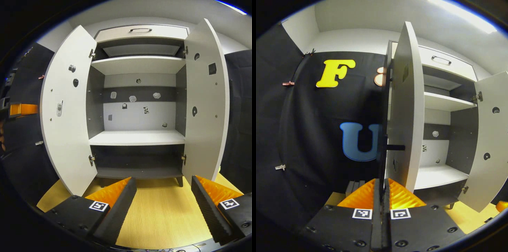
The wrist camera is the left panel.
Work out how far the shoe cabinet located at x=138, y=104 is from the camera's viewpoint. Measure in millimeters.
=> 717 mm.
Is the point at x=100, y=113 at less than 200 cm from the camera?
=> Yes.
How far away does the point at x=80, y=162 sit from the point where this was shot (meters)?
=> 0.43 m.
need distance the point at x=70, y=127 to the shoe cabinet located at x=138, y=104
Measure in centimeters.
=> 46 cm.
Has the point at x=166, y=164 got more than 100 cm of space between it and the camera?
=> No.
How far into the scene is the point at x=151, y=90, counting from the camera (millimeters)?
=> 684 mm.
